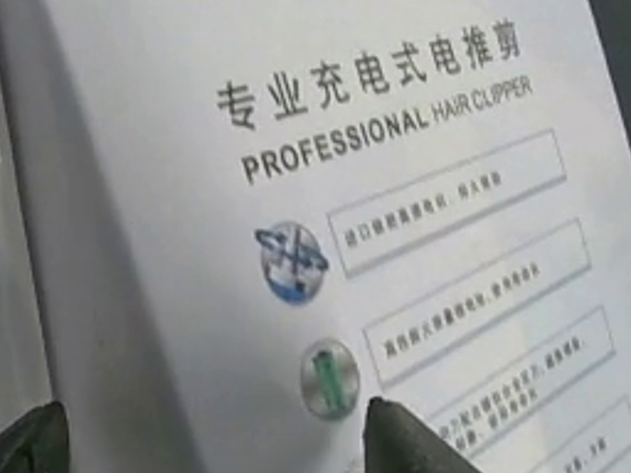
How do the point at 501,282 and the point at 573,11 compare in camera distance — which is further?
the point at 573,11

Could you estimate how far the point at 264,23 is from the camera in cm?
15.5

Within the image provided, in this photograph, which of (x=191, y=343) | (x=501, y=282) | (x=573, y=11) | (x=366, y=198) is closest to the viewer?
(x=191, y=343)

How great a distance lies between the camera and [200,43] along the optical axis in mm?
145

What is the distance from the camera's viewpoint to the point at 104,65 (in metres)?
0.13

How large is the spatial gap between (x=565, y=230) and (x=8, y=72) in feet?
0.39

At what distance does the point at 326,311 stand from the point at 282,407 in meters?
0.02

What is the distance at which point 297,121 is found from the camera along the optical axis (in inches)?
6.09

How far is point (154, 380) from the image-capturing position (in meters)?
0.13

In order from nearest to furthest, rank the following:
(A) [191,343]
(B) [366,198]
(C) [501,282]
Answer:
(A) [191,343] < (B) [366,198] < (C) [501,282]

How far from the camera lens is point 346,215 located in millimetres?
159

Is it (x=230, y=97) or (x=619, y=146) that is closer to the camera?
(x=230, y=97)

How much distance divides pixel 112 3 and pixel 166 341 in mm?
48

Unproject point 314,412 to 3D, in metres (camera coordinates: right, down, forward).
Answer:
(0.000, 0.027, 0.147)

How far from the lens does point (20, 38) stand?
13.2 centimetres

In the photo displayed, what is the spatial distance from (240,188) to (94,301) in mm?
27

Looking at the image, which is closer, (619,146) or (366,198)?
(366,198)

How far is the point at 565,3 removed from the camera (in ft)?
0.72

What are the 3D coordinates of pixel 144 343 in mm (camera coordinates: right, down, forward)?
(-24, 15, 133)

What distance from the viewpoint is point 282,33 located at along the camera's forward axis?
157mm

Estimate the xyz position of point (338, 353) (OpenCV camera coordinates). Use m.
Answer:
(0.003, 0.019, 0.152)

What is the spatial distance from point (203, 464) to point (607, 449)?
0.11 m
